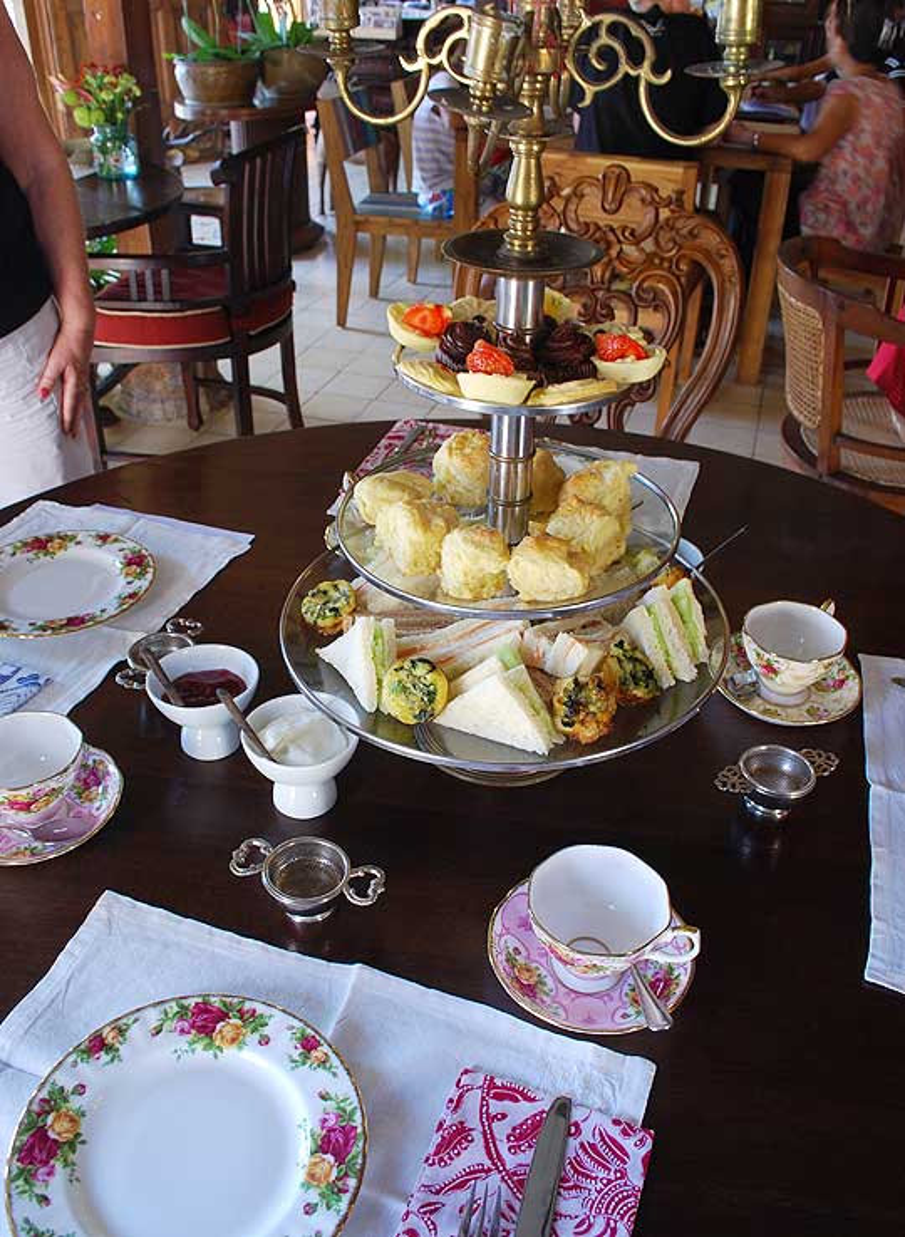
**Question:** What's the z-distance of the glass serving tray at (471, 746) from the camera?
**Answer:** ~141.9cm.

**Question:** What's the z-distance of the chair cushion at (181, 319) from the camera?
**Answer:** ~323.5cm.

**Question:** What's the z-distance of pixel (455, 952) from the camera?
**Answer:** ~134.8cm.

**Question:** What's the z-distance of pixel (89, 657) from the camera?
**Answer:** ~168.6cm.

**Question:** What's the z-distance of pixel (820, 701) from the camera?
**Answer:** ~164.0cm.

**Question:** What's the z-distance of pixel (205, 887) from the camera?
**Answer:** ~140.0cm.

